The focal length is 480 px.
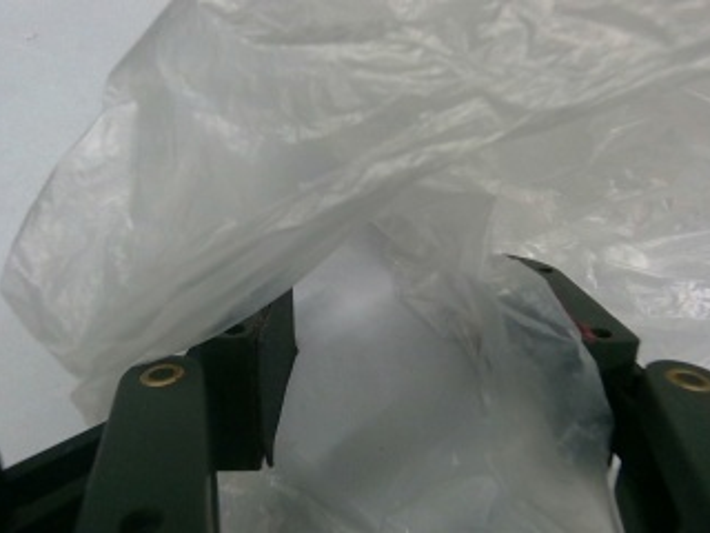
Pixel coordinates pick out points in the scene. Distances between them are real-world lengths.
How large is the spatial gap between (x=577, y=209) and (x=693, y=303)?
0.032 meters

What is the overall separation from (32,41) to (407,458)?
159 millimetres

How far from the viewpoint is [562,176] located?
0.398ft

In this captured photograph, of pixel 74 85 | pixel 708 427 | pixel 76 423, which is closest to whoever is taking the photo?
pixel 708 427

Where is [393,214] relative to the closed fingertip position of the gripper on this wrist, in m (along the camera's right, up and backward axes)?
(0.005, 0.007, -0.004)

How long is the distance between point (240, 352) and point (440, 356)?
0.044 meters

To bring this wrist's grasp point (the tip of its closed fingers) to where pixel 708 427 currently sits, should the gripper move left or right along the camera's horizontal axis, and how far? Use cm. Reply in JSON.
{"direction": "right", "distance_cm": 3.8}

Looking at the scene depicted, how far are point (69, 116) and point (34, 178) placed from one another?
0.83 inches

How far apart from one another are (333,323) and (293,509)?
43mm

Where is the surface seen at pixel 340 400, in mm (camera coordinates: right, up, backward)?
(-3, -27, -96)

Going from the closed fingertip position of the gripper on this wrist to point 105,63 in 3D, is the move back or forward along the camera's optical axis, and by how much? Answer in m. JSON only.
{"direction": "forward", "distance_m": 0.034}

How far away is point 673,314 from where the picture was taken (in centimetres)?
10.2

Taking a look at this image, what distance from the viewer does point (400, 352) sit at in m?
0.099

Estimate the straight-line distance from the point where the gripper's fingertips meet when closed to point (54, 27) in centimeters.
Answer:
12.4

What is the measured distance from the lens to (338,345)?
100 mm

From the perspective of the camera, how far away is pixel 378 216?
0.111 metres

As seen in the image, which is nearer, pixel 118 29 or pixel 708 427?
pixel 708 427

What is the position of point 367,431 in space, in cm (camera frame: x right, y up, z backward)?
(0.2, -3.2, -9.4)

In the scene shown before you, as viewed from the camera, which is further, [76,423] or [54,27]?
[54,27]

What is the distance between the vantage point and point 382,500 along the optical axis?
3.96 inches

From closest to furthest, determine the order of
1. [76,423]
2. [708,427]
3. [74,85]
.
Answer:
[708,427], [76,423], [74,85]

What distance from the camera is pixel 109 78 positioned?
131 millimetres

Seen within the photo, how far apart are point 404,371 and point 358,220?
35 millimetres

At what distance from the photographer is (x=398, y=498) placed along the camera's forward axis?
0.297 feet

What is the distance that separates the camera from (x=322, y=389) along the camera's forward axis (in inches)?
3.81

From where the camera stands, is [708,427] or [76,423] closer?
[708,427]

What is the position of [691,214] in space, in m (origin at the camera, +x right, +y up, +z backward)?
(0.082, 0.013, -0.118)
